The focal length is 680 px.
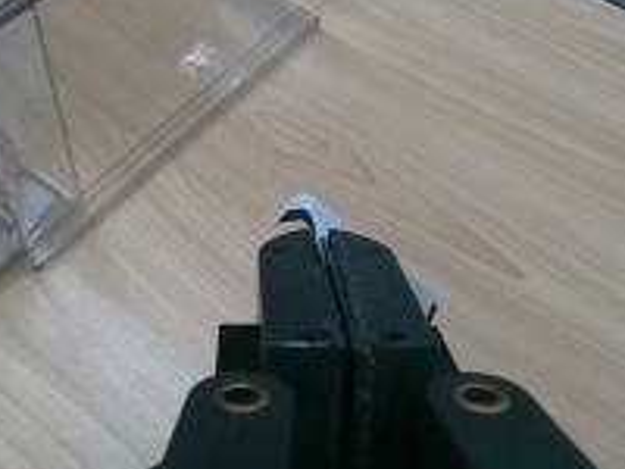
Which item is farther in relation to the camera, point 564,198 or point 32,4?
point 564,198

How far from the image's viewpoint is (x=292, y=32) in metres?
0.326

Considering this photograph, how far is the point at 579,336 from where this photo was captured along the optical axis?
0.870ft

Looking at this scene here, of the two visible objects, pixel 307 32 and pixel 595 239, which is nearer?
pixel 595 239

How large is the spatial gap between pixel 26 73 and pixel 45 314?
9.4 centimetres

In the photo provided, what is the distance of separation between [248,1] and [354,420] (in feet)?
0.732

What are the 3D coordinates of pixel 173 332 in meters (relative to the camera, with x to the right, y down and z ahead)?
(-0.051, 0.036, 0.244)

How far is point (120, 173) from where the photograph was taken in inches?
10.84

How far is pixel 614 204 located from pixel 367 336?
0.834 ft

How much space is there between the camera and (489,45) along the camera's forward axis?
0.349m

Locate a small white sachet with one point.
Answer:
(304, 217)

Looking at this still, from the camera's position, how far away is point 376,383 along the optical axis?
0.261 ft

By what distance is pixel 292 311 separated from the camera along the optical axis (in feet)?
0.288

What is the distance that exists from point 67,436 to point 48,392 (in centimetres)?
1.7

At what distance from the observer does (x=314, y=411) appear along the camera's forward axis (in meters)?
0.081

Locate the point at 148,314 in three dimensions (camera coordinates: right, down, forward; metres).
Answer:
(-0.061, 0.029, 0.246)

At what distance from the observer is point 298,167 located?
292 mm

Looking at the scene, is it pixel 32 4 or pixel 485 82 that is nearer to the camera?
pixel 32 4
